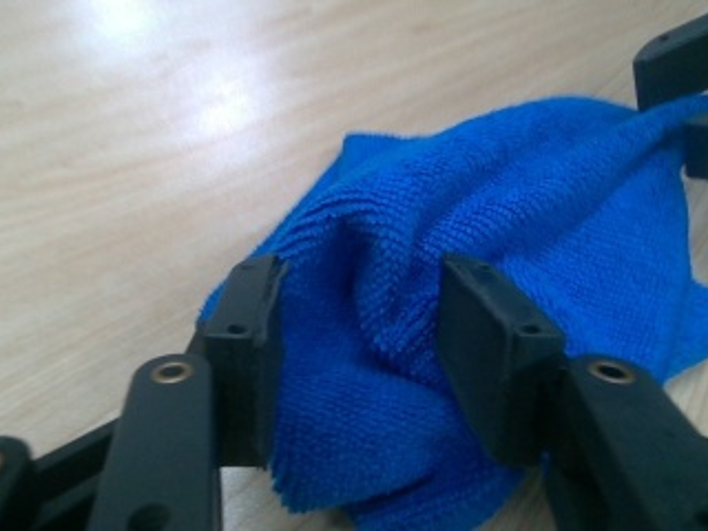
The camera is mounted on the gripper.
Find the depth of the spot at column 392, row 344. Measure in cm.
10.6 cm.
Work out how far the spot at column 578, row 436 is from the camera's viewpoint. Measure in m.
0.065 m.
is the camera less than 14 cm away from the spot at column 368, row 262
Yes.
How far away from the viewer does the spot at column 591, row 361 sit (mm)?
72 mm.
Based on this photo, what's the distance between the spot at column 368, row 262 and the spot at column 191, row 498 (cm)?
6.8 cm.
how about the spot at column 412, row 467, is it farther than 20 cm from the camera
No.
